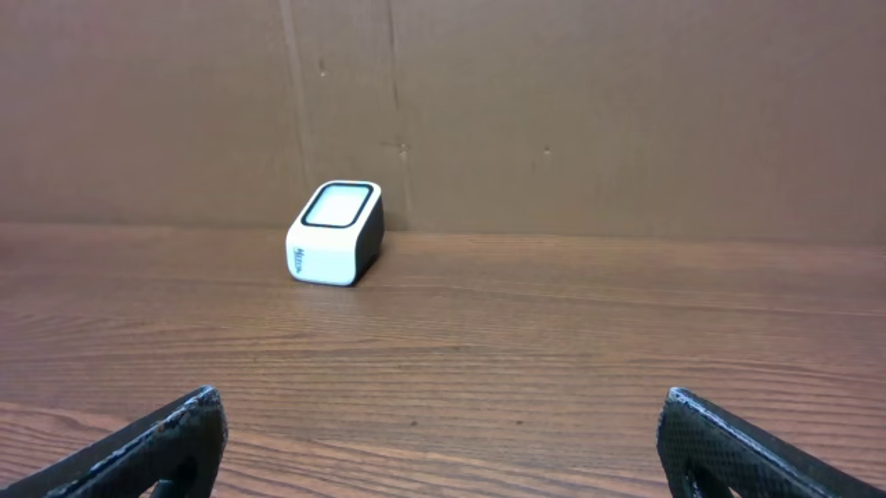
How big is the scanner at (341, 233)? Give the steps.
Real size: about 11.9 cm
Edges: (287, 233), (384, 233)
Apparent size = 384 - 287 = 97 px
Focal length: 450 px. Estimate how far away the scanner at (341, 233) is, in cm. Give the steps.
Distance from the camera = focal length * real size / apparent size = 450 * 11.9 / 97 = 55.2 cm
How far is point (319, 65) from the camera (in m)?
0.594
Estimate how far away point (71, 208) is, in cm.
77.1
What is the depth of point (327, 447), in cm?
31.6
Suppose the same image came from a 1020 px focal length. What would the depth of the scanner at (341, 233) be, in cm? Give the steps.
Distance from the camera = focal length * real size / apparent size = 1020 * 11.9 / 97 = 125.1 cm
